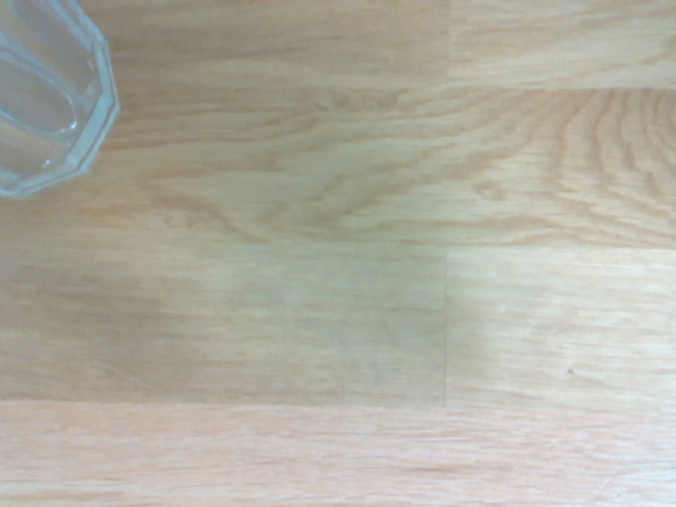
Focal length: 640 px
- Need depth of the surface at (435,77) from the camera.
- 20.2 cm
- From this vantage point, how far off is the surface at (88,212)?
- 20.2 cm
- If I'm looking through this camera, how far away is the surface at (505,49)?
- 20.2 cm
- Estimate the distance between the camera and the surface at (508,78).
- 20.2 cm
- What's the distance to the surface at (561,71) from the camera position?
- 20.2 cm
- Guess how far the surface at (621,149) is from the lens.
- 19.8 cm
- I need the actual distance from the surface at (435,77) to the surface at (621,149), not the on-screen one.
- 6.1 cm
